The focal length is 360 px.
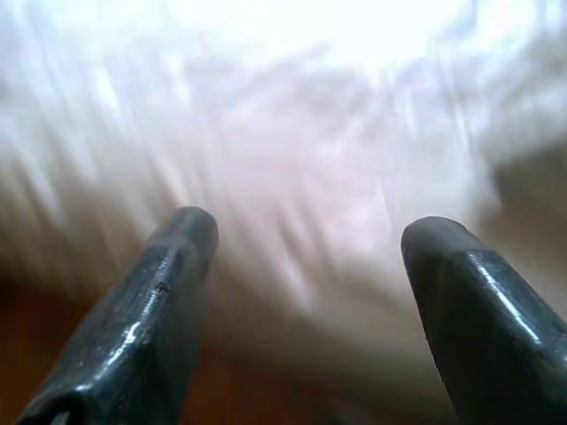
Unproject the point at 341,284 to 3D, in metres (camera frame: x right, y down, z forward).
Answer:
(0.049, 0.062, 0.312)

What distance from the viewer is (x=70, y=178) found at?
14.80 inches

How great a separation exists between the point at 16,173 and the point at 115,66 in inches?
6.61

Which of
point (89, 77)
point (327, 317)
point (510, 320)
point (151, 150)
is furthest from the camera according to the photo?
point (89, 77)

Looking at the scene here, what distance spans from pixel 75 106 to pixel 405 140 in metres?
0.369

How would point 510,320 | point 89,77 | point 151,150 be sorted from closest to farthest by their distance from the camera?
point 510,320, point 151,150, point 89,77

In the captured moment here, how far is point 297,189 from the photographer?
33.9 cm

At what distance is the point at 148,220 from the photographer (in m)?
0.356

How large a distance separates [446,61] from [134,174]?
365 millimetres

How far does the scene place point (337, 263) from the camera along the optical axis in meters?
0.313

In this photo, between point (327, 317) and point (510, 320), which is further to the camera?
point (327, 317)

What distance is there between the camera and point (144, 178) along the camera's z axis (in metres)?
0.361

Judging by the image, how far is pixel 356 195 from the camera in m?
0.332

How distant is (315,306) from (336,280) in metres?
0.033

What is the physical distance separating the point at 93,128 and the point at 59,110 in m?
0.056

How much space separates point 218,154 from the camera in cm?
36.3

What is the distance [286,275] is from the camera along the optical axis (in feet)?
1.057

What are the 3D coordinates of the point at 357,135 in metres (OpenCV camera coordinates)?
(0.073, -0.079, 0.364)

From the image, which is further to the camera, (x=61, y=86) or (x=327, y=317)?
(x=61, y=86)

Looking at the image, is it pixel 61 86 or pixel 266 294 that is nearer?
pixel 266 294

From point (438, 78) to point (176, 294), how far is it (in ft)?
1.351

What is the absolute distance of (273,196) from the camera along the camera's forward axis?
338mm

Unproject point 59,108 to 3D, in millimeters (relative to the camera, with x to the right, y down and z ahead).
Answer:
(-261, -122, 408)
